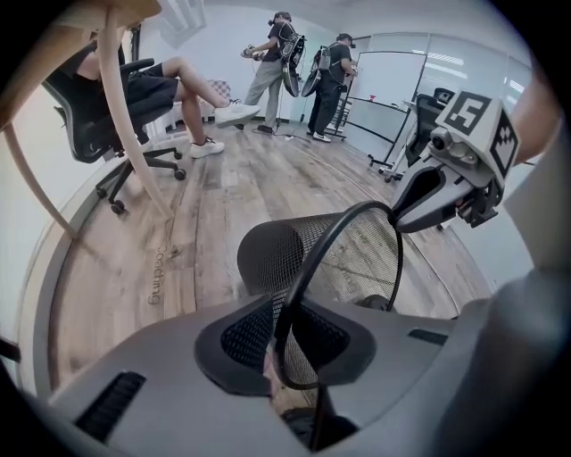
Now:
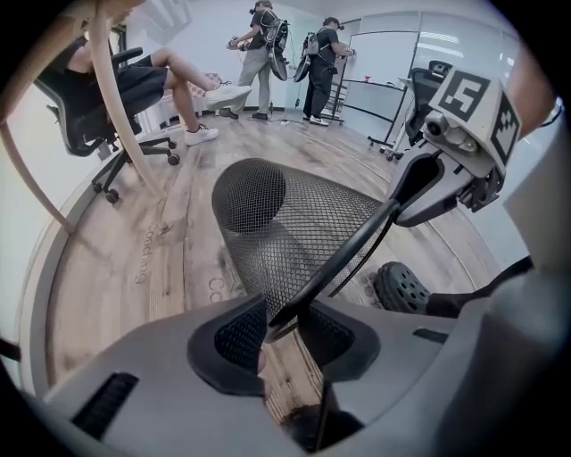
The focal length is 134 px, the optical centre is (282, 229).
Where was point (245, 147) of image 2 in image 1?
[250, 166]
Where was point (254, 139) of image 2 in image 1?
[259, 157]
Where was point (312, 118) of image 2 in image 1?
[316, 134]
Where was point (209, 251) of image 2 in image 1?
[218, 279]
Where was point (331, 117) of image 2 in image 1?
[334, 132]
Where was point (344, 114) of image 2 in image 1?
[347, 131]
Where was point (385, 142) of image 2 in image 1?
[385, 162]
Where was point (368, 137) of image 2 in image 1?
[368, 154]
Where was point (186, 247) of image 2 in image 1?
[197, 273]
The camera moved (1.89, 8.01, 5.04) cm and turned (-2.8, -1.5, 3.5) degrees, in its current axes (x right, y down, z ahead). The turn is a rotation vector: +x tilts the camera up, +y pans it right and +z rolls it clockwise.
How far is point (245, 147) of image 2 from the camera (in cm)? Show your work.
Same point in image 1: (250, 166)
Lens distortion: too large to triangulate
Depth by eye ≈ 76.2 cm
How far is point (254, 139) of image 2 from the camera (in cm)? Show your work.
Same point in image 1: (259, 157)
Lens distortion: too large to triangulate
Depth by eye ≈ 88.5 cm
